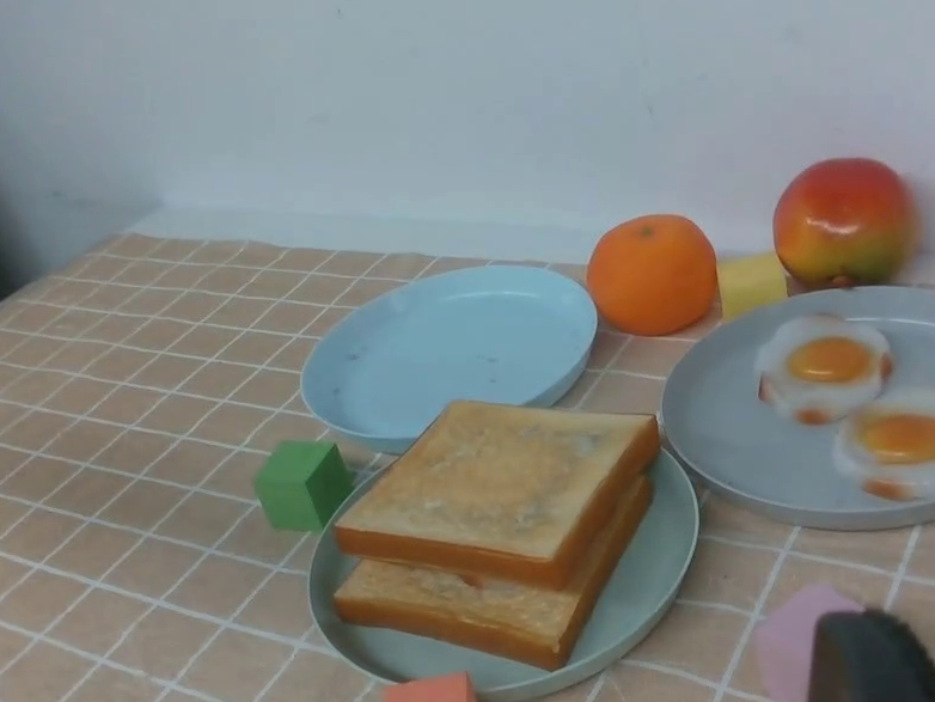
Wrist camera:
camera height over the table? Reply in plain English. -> It's 350 mm up.
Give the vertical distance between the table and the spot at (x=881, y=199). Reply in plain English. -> Its height is 61 mm.
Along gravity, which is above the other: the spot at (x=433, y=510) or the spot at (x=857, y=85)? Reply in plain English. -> The spot at (x=857, y=85) is higher.
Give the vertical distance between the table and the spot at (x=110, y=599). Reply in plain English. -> Its height is 0 mm.
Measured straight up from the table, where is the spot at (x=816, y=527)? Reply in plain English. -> It's 0 mm up.
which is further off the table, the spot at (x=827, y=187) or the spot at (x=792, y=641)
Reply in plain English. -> It's the spot at (x=827, y=187).
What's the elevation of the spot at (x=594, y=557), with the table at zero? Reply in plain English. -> Its height is 21 mm.
